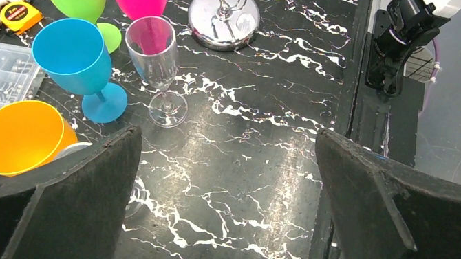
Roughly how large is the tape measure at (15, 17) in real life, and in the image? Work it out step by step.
Physical span ≈ 5.7 cm
Edges: (5, 25), (32, 6)
Span in the image = √((32 - 5)² + (25 - 6)²) = 33 px
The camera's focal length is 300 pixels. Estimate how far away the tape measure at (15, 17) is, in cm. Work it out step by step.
Depth = focal length × physical span / span in the image = 300 × 5.7 / 33 = 51.8 cm
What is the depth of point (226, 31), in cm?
57.1
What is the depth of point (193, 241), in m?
0.431
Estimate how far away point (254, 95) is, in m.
0.541
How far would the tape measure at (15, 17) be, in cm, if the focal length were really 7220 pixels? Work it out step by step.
Depth = focal length × physical span / span in the image = 7220 × 5.7 / 33 = 1247.1 cm
